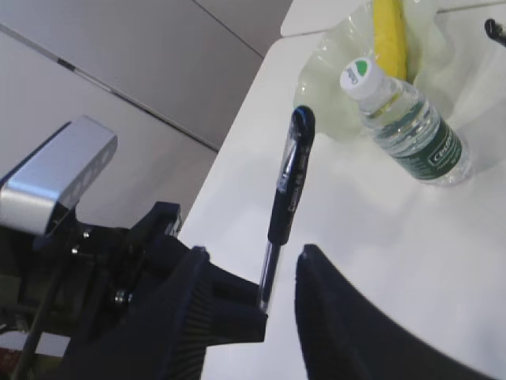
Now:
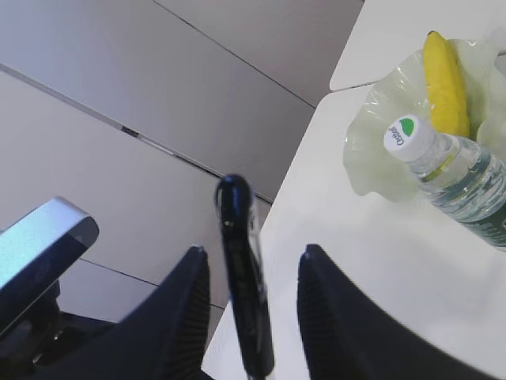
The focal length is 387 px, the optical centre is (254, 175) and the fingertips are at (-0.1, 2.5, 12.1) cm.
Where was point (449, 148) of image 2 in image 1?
[393, 90]
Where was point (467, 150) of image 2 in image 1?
[408, 92]
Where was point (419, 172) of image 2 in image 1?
[366, 111]
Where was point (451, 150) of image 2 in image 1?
[394, 92]
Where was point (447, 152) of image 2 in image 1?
[391, 94]
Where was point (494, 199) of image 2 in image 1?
[424, 137]
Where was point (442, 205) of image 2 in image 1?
[381, 141]
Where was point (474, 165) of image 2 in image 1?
[412, 106]
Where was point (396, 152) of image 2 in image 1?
[350, 90]
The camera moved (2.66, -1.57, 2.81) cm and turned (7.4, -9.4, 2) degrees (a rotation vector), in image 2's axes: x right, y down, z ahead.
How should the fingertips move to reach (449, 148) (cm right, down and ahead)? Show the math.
Match in image 1: (393, 90)
Lens distortion: small
Corrected for the turn = (393, 90) rotated by (-7.4, 9.4, -2) degrees = (463, 131)
Parallax in y = 131 - 148 = -17 px
Pixels from centre = 131 - 175 = -44 px
Depth = (focal length * move down - pixels from centre * move ahead) / parallax = (387 * (-1.57) - (-44) * 2.81) / (-17) = (-607.59 - (-123.64)) / (-17) = -483.95 / (-17) = 28.5 cm
Right of the camera ≈ 14.2 cm
Down from the camera ≈ -1.9 cm
Offset = (right, down, depth) - fingertips = (14.2, -1.9, 28.5) - (-0.1, 2.5, 12.1) = (14.3, -4.4, 16.4) cm
Would closing now pinch that exact spot? no
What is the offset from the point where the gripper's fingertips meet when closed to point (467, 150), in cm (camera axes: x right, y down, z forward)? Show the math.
Match in image 1: (408, 92)
Lens distortion: small, but the parallax is too slight for a reliable depth
Depth by eye ≈ 29.6 cm
Right of the camera ≈ 16.1 cm
Down from the camera ≈ -1.9 cm
Offset = (right, down, depth) - fingertips = (16.1, -1.9, 29.6) - (-0.1, 2.5, 12.1) = (16.2, -4.4, 17.5) cm
Would closing now pinch that exact spot? no
